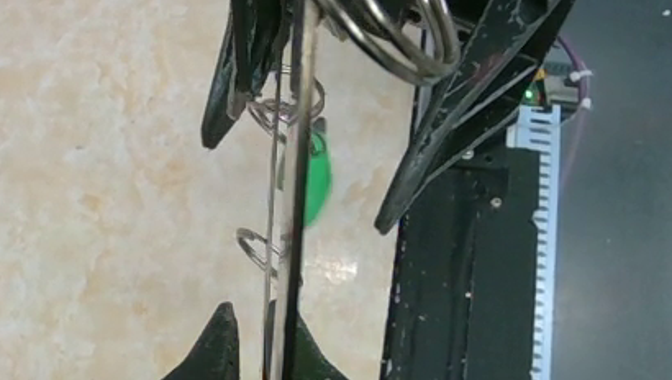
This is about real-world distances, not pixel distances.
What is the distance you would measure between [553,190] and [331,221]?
196mm

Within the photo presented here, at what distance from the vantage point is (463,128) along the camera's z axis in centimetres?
25.4

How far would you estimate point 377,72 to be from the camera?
69.5 centimetres

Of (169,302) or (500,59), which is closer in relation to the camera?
(500,59)

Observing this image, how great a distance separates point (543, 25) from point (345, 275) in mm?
403

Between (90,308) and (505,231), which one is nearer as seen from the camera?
(90,308)

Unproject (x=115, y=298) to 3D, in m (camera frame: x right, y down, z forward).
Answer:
(-0.191, 0.094, 0.592)

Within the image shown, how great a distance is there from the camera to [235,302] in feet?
1.956

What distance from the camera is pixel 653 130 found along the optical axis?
678 mm

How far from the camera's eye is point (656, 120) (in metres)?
0.681

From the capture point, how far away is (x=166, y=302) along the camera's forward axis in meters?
0.593

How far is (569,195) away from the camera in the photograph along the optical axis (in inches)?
25.50

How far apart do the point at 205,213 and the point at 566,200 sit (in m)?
0.318

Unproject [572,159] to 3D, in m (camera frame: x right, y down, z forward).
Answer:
(0.209, -0.026, 0.662)

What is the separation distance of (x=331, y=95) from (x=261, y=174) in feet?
0.344

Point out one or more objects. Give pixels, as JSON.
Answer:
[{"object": "keyring", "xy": [253, 246]}]

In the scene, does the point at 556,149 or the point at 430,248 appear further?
the point at 556,149

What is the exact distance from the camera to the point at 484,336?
0.590 metres
